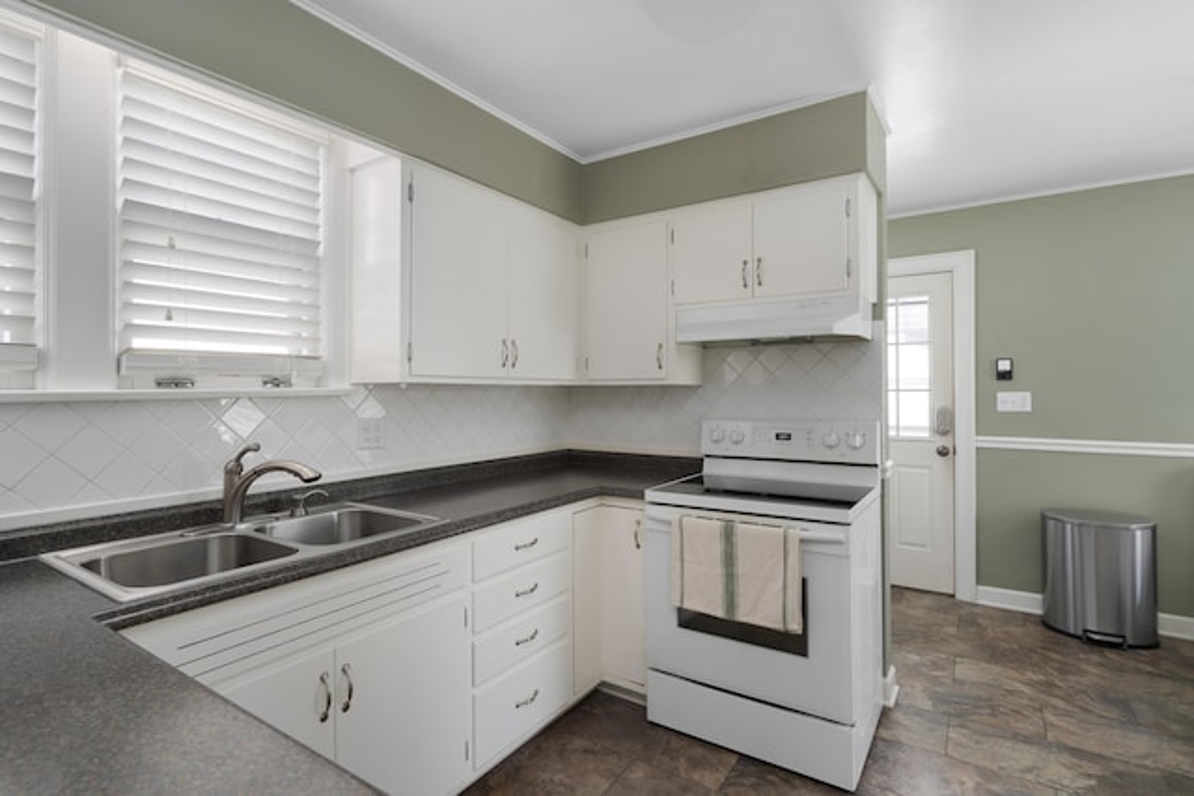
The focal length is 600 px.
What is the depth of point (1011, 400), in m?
3.572
